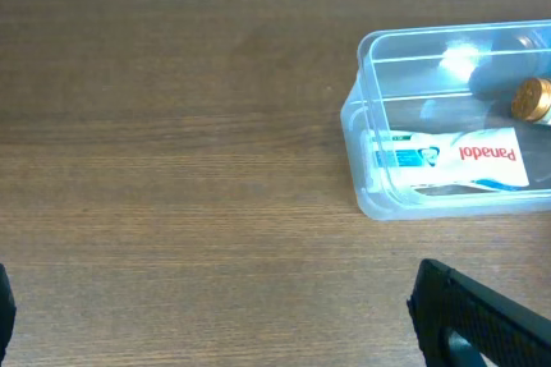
Operator: how much to nudge the hand left or right for the container at pixel (442, 73)
1: left 197 millimeters
2: right 197 millimeters
Robot: 2
Operator: How far must the jaws travel forward to reach the level of the container at pixel (442, 73)?
1: 1782 millimeters
2: 956 millimeters
3: 513 millimeters
4: 276 millimeters
Robot: 4
